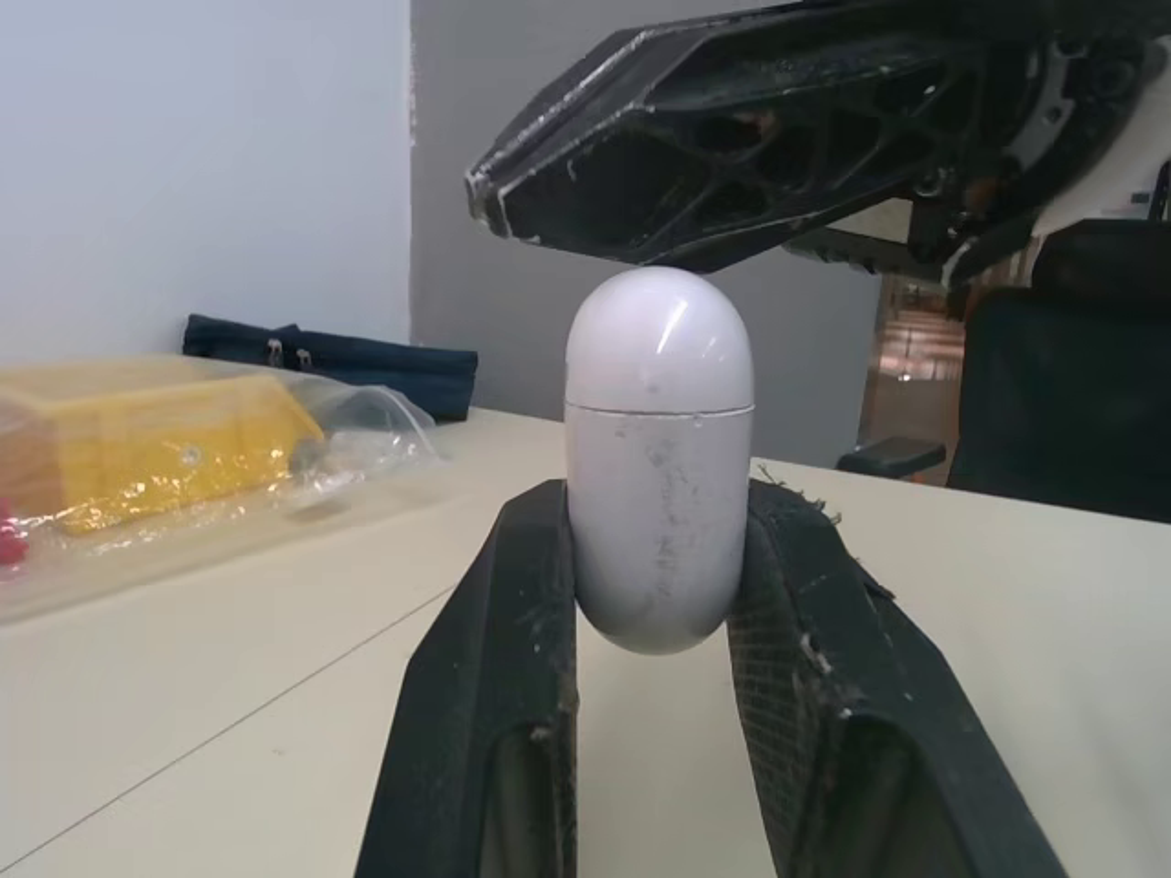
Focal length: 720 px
Depth to the white pill-shaped plastic earbud case located at (659, 458), please.
(A) 8.8 in
(B) 4.2 in
(C) 6.1 in
(D) 2.9 in
(D)
Compute the real length of the white pill-shaped plastic earbud case located at (659, 458).
(A) 0.8 in
(B) 1.7 in
(C) 3.7 in
(B)
Do you know how wide the white pill-shaped plastic earbud case located at (659, 458) is?
0.8 in
